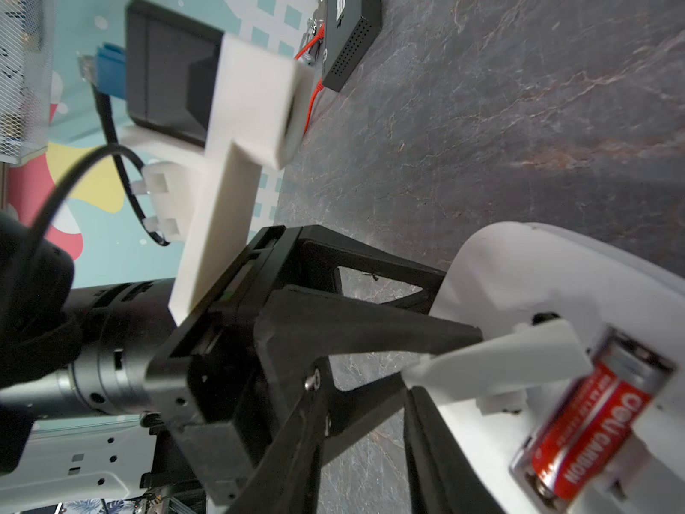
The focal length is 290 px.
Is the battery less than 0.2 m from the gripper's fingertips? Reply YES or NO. YES
